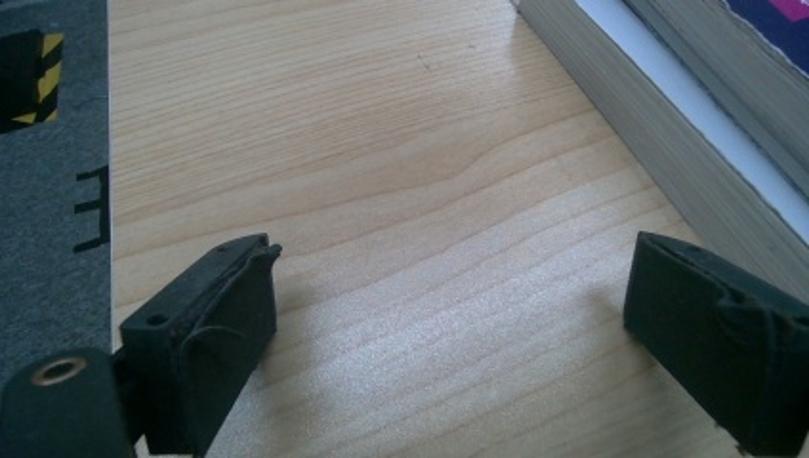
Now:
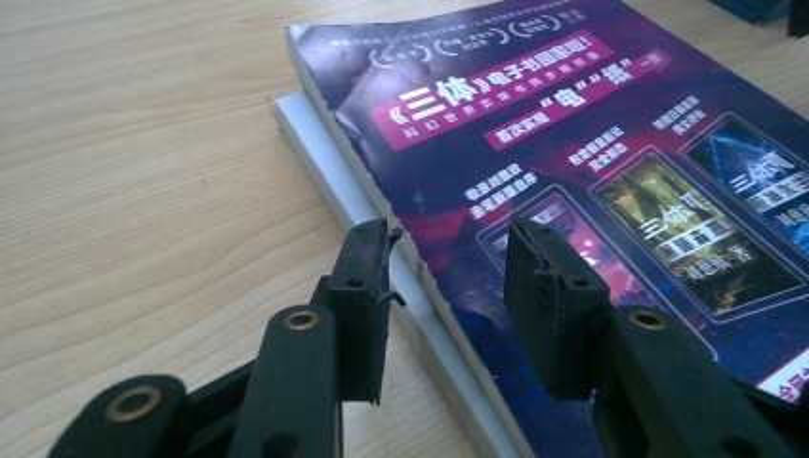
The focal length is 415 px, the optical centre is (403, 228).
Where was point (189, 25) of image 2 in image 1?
out of view
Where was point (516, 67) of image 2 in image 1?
out of view
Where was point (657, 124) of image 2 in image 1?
out of view
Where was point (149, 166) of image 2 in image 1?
[357, 44]
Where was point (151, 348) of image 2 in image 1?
[393, 273]
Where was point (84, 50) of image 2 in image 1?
out of view
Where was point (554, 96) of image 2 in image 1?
out of view
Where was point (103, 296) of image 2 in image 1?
[323, 199]
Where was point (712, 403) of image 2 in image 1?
on the gripper
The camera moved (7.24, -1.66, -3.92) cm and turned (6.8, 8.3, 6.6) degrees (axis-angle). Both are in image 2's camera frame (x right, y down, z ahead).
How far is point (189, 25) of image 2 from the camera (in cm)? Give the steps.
In image 1: out of view, so can't triangulate
Depth ≈ 25.6 cm
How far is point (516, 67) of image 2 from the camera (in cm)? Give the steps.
In image 1: out of view, so can't triangulate
Depth ≈ 19.5 cm
